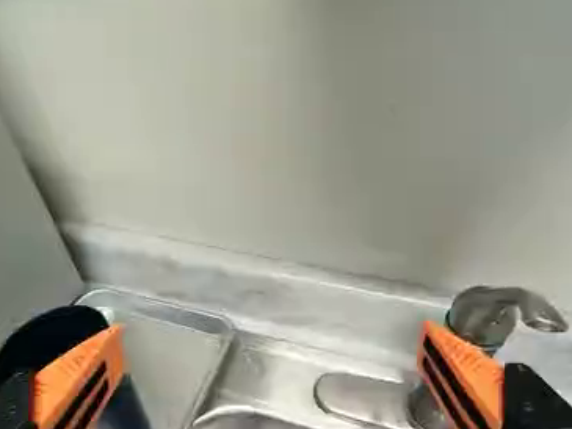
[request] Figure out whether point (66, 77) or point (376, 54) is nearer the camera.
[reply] Point (376, 54)
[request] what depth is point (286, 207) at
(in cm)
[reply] Approx. 43.5 centimeters
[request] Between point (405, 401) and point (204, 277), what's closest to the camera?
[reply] Point (405, 401)
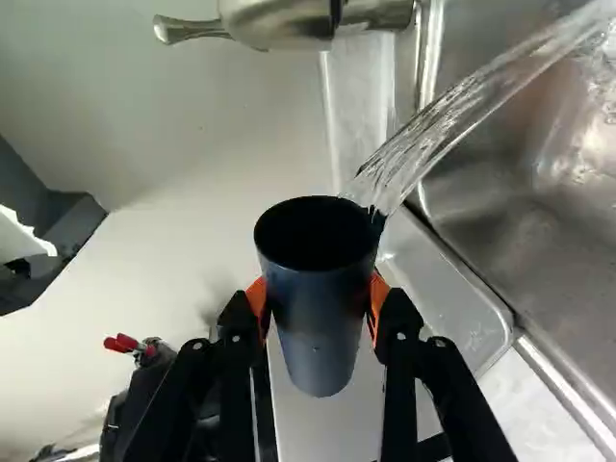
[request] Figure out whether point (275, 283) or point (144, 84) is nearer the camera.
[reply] Point (275, 283)
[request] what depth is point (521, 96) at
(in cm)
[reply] Approx. 29.2 centimeters
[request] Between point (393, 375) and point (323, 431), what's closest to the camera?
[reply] Point (393, 375)
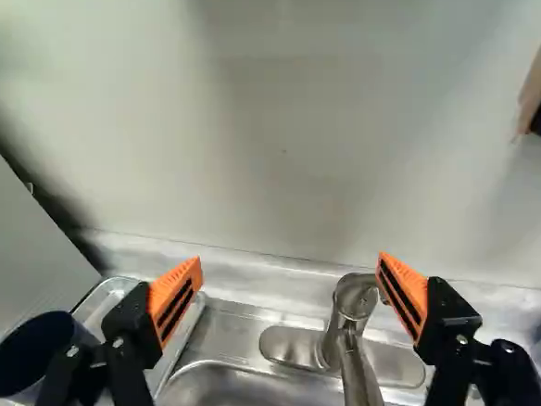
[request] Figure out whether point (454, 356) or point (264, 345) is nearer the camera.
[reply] Point (454, 356)
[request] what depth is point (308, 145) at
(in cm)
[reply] Approx. 27.0 centimeters
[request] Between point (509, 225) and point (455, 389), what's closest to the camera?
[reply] Point (455, 389)
